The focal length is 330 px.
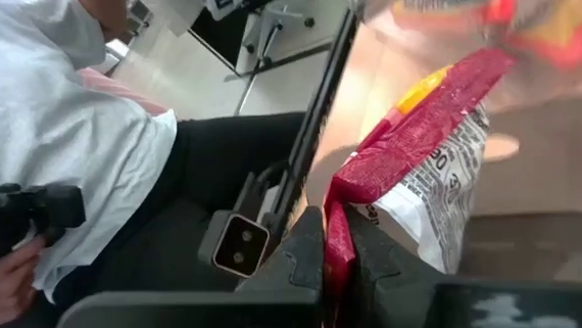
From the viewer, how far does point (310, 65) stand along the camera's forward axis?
78.78 inches

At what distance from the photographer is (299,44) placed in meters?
2.212

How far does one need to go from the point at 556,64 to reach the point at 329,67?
0.693ft

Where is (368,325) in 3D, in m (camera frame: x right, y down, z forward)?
(0.015, 0.032, 0.065)

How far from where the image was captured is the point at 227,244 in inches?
10.15

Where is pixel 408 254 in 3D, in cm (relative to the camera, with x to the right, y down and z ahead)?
(2.6, 2.0, 7.2)

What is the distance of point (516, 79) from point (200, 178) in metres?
0.553

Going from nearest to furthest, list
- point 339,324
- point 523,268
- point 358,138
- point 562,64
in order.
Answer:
point 339,324, point 523,268, point 562,64, point 358,138

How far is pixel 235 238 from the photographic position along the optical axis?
0.263m

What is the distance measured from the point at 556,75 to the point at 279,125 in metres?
0.506

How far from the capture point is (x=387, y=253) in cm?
7.2

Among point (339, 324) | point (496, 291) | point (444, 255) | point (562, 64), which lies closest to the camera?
point (496, 291)

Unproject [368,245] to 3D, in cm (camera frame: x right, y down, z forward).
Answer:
(1.8, 1.9, 7.6)

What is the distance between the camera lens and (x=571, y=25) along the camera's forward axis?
0.183 meters

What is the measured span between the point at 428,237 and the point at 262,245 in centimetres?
18.9

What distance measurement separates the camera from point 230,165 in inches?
25.81

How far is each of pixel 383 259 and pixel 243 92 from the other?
241.4cm

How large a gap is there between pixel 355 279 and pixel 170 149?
62.6 centimetres

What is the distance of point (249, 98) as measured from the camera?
7.599ft

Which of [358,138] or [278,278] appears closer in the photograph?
[278,278]

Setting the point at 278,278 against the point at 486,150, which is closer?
the point at 278,278

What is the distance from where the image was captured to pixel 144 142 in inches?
23.98

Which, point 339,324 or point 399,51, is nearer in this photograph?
point 339,324
